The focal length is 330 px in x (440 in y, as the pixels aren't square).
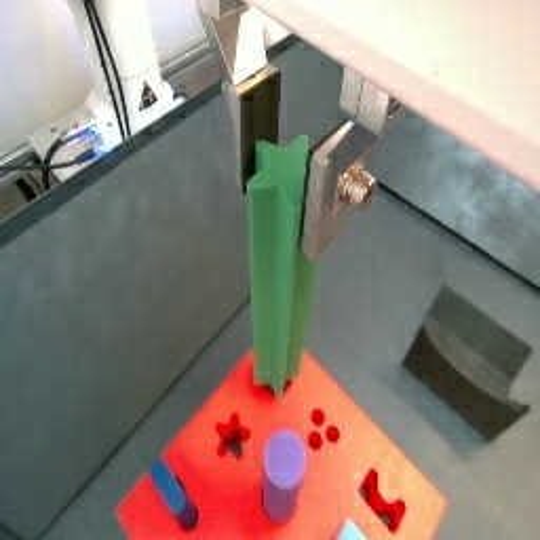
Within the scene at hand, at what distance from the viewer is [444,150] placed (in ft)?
1.850

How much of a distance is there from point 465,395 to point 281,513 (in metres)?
0.253

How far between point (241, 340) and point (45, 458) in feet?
0.809

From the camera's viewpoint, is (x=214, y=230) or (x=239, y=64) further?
(x=214, y=230)

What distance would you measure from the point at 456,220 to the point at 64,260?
582 millimetres

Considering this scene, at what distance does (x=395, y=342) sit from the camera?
0.465 m

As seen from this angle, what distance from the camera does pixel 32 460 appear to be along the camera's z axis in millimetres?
345

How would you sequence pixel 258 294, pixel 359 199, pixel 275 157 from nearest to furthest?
pixel 359 199, pixel 275 157, pixel 258 294

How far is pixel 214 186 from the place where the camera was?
46.4 centimetres

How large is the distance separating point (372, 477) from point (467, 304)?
9.40 inches

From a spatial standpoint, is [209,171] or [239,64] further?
[209,171]

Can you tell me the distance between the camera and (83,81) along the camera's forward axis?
2.621 ft

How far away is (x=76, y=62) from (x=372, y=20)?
904 millimetres

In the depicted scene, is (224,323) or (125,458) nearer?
(125,458)

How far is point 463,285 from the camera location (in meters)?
0.513

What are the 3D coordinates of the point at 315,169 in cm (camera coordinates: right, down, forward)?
(1.9, -2.8, 12.0)

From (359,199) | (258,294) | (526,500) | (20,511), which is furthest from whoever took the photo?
(526,500)

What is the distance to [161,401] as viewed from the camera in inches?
16.67

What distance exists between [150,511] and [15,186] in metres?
0.765

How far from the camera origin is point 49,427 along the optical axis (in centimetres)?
35.3

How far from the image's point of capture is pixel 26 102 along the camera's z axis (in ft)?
2.393

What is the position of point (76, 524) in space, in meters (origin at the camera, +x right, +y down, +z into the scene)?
(-0.204, 0.207, 0.357)

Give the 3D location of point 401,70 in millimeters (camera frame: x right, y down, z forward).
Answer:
(29, -32, 69)
